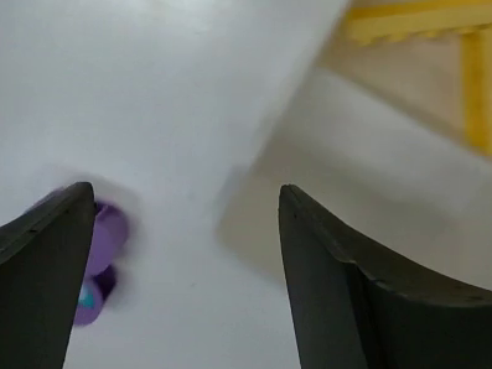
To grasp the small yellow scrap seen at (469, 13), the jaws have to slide right.
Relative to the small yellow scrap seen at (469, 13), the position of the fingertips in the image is lower.
